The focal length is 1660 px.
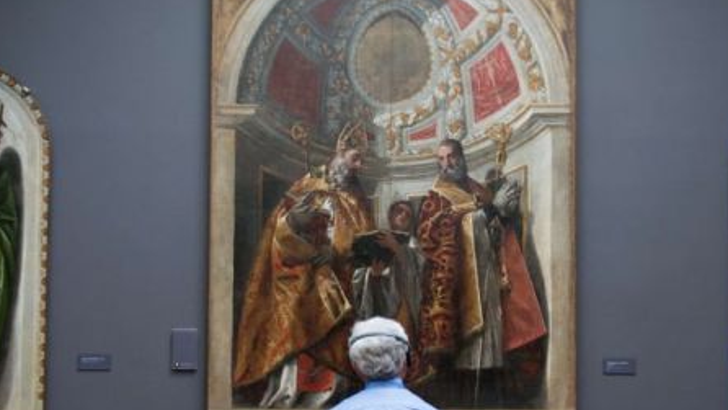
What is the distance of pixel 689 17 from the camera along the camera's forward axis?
1356 centimetres

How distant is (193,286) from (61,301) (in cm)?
106

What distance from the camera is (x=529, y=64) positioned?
13.3 metres

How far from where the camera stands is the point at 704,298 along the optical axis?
13.3 m

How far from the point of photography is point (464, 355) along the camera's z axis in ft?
42.9

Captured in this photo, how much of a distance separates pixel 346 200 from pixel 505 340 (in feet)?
5.51

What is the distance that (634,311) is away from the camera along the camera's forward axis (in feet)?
43.7

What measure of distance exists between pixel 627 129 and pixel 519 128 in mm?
916

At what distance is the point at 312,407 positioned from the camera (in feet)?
42.7

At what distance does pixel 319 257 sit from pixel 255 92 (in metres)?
1.41

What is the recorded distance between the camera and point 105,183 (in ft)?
43.8

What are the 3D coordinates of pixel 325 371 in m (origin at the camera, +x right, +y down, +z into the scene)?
(-0.30, 1.32, 13.09)

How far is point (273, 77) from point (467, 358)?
271 cm

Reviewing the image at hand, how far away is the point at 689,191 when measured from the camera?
13.4 meters

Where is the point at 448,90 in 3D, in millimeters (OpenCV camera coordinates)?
(675, -917, 13317)

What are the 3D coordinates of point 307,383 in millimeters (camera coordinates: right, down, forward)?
(-444, 1403, 13047)

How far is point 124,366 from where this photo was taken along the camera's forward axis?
43.3 ft

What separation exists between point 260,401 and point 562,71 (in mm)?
3562
